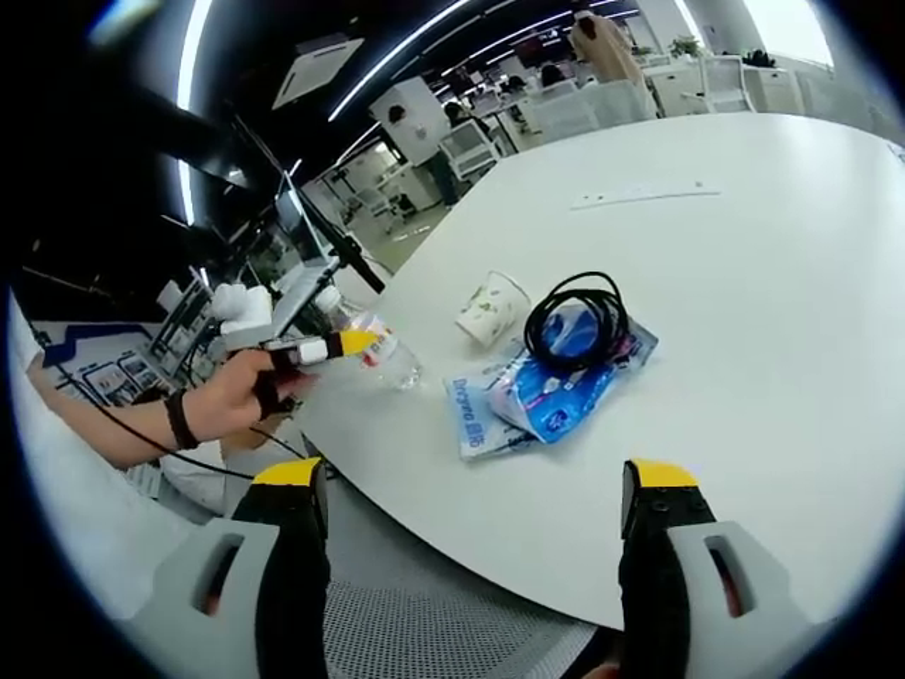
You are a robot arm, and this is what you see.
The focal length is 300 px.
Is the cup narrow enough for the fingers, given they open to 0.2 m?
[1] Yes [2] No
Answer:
1
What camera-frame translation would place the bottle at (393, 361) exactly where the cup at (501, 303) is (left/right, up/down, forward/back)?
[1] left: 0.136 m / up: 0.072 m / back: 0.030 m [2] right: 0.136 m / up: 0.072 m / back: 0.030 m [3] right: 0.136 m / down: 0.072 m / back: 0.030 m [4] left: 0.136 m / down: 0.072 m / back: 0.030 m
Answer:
2
